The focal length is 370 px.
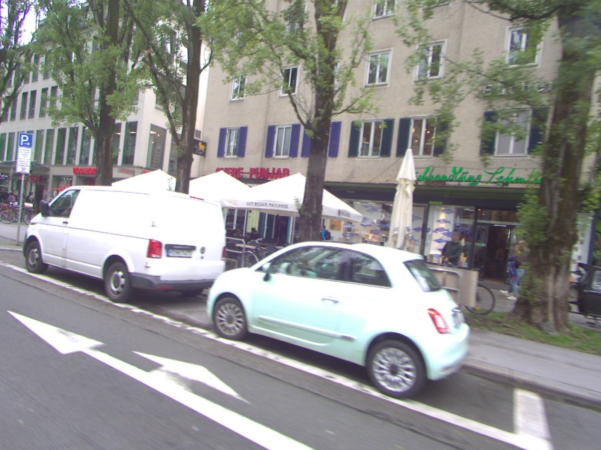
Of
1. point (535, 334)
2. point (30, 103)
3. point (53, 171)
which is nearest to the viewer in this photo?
point (535, 334)

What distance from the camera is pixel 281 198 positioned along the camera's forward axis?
476 inches

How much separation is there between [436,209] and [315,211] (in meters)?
6.82

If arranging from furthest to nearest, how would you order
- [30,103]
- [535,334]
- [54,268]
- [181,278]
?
[30,103]
[54,268]
[535,334]
[181,278]

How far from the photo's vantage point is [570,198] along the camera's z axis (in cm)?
749

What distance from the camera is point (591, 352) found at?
21.8ft

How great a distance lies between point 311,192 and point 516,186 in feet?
26.7

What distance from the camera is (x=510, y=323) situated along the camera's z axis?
7609mm

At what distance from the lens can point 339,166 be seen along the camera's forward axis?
17631mm

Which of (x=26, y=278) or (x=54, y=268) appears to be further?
(x=54, y=268)

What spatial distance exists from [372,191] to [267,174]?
201 inches

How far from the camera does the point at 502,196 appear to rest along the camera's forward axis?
13888 mm

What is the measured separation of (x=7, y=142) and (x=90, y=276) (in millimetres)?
39696

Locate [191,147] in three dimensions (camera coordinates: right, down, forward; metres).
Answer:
(-3.98, -2.69, 13.45)

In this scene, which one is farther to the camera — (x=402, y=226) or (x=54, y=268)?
(x=402, y=226)

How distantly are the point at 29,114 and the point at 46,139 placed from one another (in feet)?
14.9

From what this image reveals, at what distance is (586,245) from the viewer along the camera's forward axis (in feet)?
42.2

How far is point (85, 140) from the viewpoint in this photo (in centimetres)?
2943

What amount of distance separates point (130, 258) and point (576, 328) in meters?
8.60

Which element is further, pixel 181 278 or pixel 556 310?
pixel 556 310

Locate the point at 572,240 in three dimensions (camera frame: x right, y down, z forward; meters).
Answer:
(5.39, 0.29, 7.47)

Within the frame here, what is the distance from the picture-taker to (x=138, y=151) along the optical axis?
25404 mm

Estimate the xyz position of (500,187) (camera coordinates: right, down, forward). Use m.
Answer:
(6.98, -1.26, 13.15)
